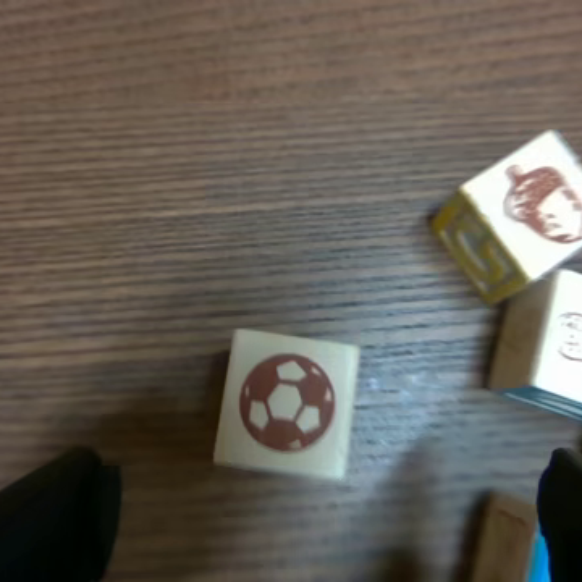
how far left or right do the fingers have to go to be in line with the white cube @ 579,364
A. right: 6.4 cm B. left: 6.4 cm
A.
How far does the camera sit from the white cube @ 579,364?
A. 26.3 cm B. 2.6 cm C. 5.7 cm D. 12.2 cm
D.
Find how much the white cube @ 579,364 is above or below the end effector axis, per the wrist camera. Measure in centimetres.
up: 0.3 cm
